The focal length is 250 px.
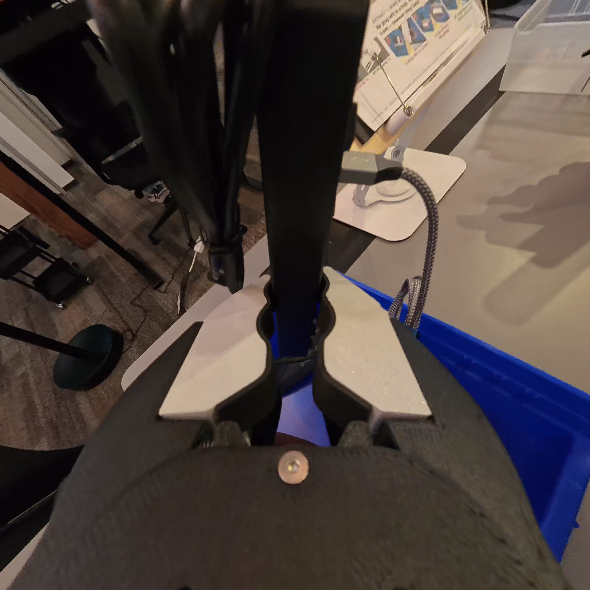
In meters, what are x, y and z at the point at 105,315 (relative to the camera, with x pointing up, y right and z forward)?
(-0.133, -1.252, 1.633)

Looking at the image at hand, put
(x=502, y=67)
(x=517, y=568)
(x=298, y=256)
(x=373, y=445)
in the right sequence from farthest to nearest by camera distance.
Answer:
1. (x=502, y=67)
2. (x=298, y=256)
3. (x=373, y=445)
4. (x=517, y=568)

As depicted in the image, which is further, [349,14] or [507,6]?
[507,6]

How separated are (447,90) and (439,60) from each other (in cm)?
38.6

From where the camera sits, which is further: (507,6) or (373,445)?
(507,6)

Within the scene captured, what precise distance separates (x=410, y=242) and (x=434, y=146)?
25.2 cm

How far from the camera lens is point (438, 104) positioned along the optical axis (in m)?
0.558

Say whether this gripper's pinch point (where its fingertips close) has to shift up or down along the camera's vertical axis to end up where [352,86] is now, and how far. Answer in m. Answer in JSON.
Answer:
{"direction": "up", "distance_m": 0.033}

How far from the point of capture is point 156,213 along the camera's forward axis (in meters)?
2.119

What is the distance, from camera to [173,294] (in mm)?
1577

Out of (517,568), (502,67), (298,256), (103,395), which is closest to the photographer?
(517,568)

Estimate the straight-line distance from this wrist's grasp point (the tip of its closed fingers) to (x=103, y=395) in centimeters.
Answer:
165.7

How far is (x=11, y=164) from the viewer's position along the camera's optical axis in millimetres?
1104

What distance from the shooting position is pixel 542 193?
0.377 m

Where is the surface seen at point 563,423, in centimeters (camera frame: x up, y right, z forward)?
(-10.5, 21.9, 20.2)

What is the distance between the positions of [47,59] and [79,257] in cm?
133.7

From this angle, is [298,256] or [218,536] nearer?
[218,536]

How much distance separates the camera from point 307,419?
0.299 meters

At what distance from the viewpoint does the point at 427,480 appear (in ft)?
0.154

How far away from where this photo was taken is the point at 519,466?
0.763ft

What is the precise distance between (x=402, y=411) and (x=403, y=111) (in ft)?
1.027

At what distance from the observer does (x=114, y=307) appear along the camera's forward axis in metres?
1.647

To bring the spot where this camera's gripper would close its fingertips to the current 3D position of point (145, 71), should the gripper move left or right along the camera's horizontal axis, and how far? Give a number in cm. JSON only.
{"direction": "left", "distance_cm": 2.7}

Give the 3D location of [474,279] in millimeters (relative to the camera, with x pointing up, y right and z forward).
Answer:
(21, 245, 336)

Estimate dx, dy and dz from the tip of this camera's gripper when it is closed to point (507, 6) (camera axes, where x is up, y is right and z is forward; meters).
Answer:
(2.829, 2.091, 2.298)

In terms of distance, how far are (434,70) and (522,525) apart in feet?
1.364

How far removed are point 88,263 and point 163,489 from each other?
2.561 meters
